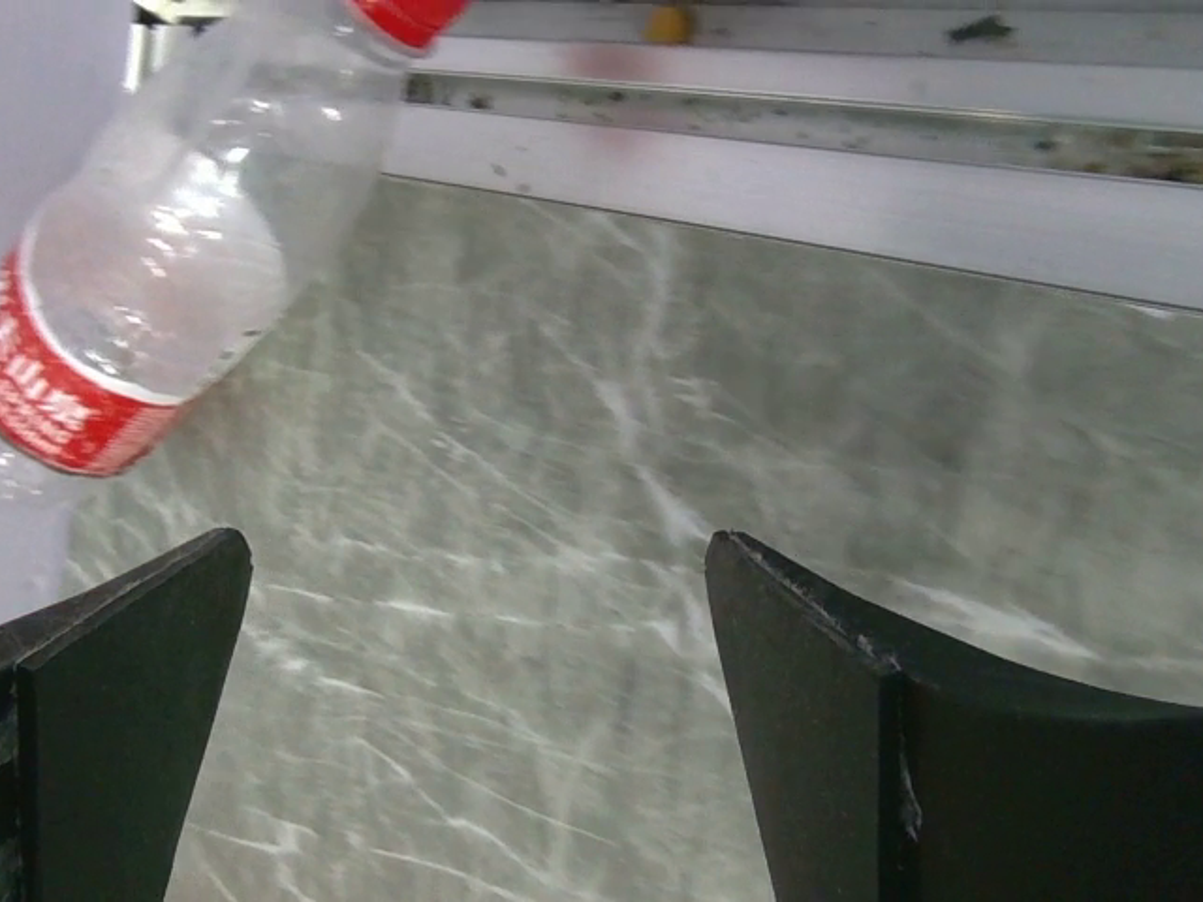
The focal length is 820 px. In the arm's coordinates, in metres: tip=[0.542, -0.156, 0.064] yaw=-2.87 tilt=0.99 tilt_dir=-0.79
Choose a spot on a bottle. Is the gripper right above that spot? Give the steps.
Bottle: at (170, 252)
Going straight down, the gripper lands at: (609, 519)
Offset right in the image ≈ -0.101 m
Offset up in the image ≈ 0.066 m
Image right, in the arm's axes = (cos(yaw), sin(yaw)) = (cos(-2.87), sin(-2.87)) = (-0.963, -0.268)
Image up, in the arm's axes = (-sin(yaw), cos(yaw)) = (0.268, -0.963)
Move = offset right · image right + offset up · image up = -0.101 · (-0.963, -0.268) + 0.066 · (0.268, -0.963) = (0.115, -0.036) m
New position = tip + move = (0.542, -0.156) + (0.115, -0.036) = (0.657, -0.192) m
Length of the move = √(0.115² + (-0.036)²) = 0.121 m
Lined up (within 0.02 m)? 0.121 ≥ 0.02, so no
